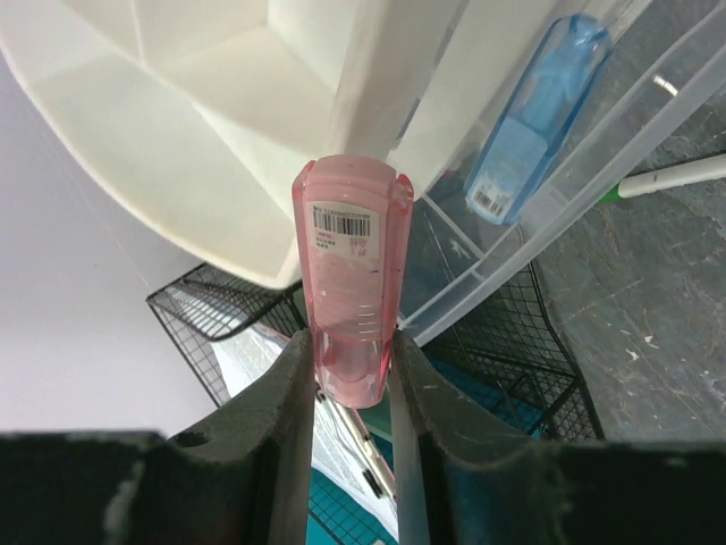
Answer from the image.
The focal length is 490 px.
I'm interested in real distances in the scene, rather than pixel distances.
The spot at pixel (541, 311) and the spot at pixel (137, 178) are 13.6 inches apart.
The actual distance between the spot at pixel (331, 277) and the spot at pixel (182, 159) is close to 6.2 inches.
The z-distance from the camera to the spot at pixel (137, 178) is 9.2 inches.
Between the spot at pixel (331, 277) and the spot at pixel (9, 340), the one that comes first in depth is the spot at pixel (331, 277).
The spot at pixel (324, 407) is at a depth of 12.8 inches.
